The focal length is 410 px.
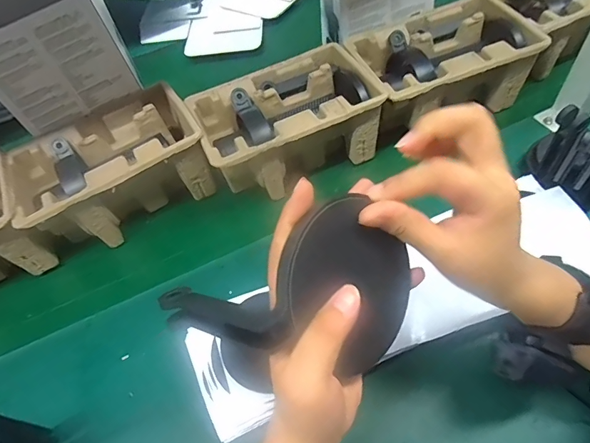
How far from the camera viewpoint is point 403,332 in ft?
1.241

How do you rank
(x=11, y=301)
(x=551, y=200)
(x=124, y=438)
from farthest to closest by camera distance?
(x=11, y=301) → (x=551, y=200) → (x=124, y=438)

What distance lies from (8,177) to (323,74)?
15.96 inches

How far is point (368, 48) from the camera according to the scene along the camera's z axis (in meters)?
0.568

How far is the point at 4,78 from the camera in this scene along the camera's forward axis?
18.31 inches

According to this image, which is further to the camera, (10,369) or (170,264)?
(170,264)

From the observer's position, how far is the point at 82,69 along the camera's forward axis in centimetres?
50.3

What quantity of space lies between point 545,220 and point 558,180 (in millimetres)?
53

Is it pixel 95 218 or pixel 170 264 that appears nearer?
pixel 95 218

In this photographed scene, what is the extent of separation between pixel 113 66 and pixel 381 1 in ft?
1.231

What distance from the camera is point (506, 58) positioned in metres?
0.502

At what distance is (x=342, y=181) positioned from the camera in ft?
1.859

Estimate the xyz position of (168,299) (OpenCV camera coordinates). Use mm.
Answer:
(-81, 50, 259)

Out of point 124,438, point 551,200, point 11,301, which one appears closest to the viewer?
point 124,438

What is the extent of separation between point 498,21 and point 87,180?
22.20 inches

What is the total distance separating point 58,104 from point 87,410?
14.20 inches

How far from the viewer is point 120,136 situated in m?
0.551

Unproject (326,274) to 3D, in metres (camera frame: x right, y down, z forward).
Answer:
(0.020, 0.034, 0.261)

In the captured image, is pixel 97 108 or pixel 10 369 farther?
pixel 97 108

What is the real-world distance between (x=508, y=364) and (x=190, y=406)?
0.978ft

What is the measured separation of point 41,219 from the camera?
1.444 ft

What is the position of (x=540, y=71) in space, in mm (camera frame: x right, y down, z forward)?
(376, -230, 623)

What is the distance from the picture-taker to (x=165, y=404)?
41.4 centimetres
